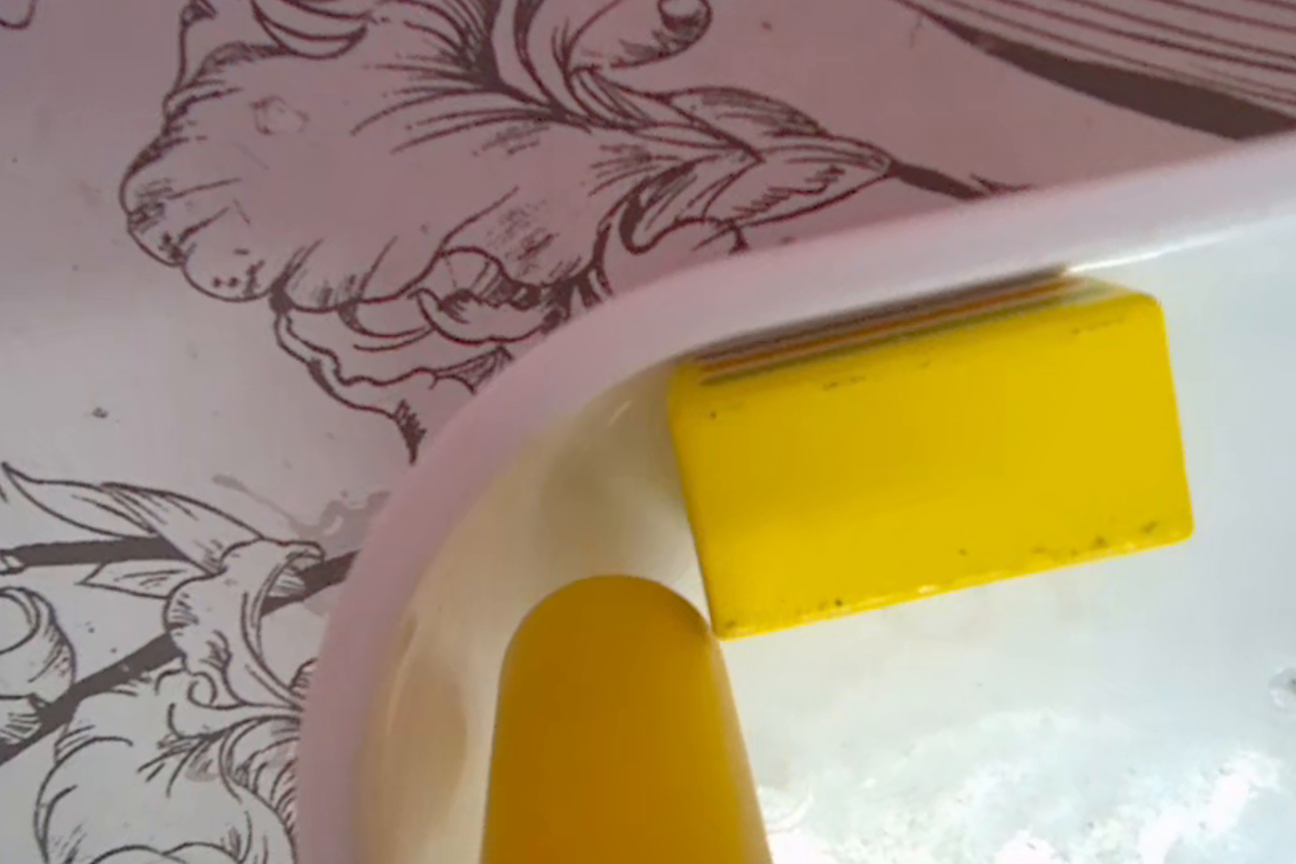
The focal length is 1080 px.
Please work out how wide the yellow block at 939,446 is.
3.2 centimeters
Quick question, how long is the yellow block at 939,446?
5.7 centimeters
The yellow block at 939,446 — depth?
12.6 centimeters
